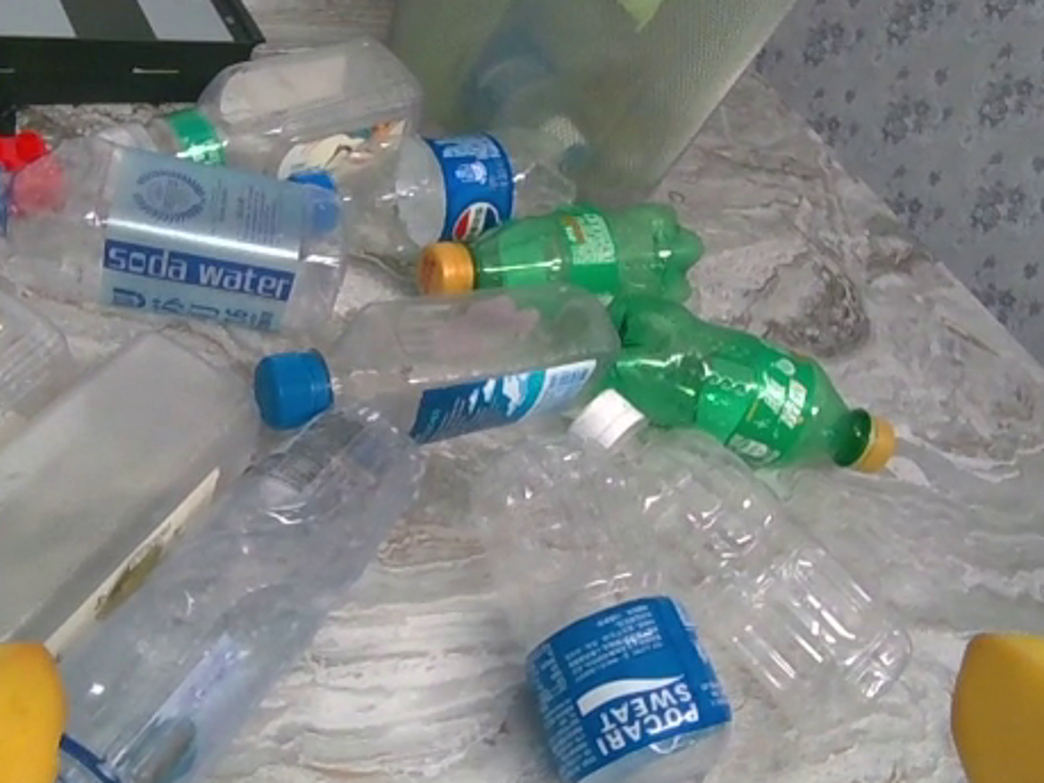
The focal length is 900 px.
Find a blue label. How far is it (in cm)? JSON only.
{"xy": [624, 683], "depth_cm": 29.4}
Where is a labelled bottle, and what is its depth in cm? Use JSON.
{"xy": [451, 365], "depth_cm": 36.5}
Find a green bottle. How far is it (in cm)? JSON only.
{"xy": [633, 249], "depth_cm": 46.2}
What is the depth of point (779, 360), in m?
0.44
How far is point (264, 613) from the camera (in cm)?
27.6
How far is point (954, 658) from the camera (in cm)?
43.7
